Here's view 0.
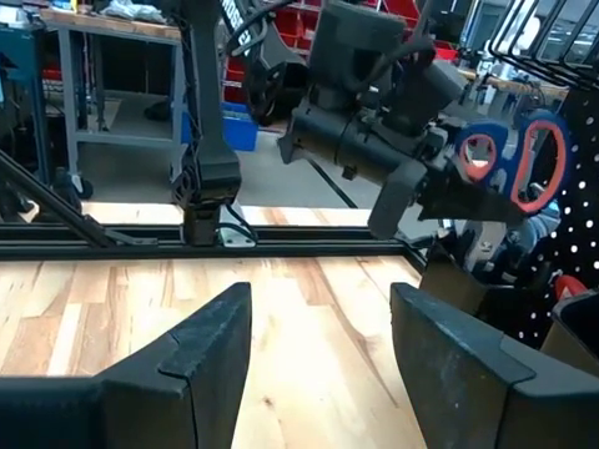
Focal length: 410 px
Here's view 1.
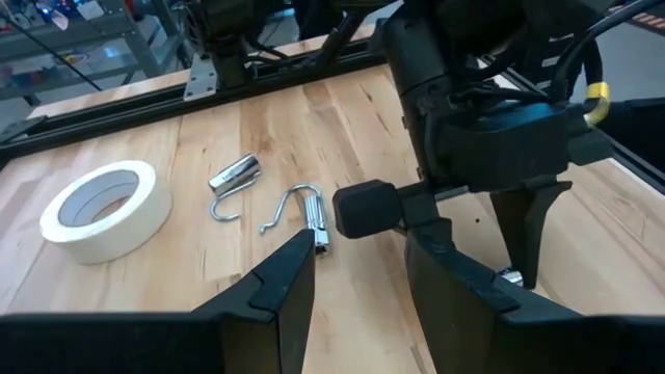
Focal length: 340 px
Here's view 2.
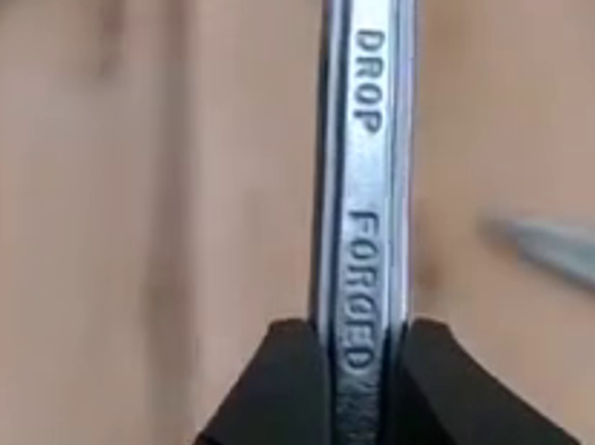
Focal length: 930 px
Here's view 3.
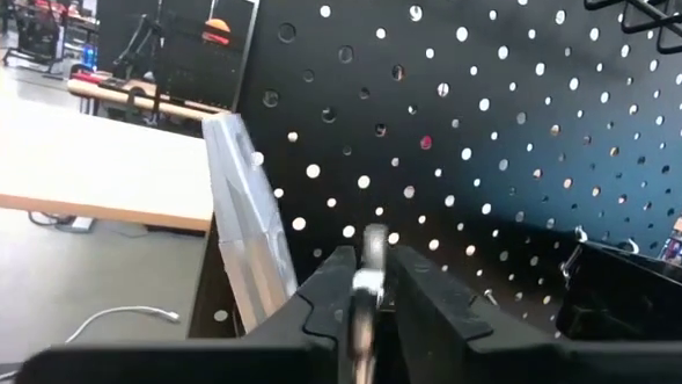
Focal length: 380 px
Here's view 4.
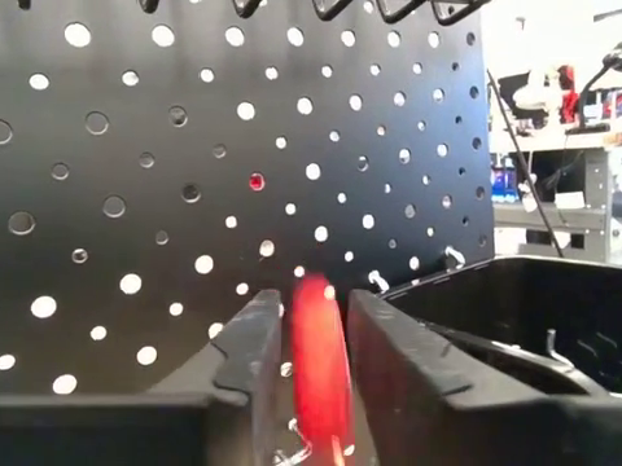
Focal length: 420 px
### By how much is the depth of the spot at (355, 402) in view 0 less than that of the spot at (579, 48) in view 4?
122 cm

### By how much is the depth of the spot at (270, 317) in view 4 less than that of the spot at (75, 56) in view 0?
203 cm

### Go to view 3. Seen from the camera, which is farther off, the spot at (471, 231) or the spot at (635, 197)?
The spot at (635, 197)

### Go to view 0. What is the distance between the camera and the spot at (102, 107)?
255 cm

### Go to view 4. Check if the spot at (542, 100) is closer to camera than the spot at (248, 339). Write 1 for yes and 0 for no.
0

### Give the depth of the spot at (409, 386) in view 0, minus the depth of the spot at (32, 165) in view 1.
-39 cm

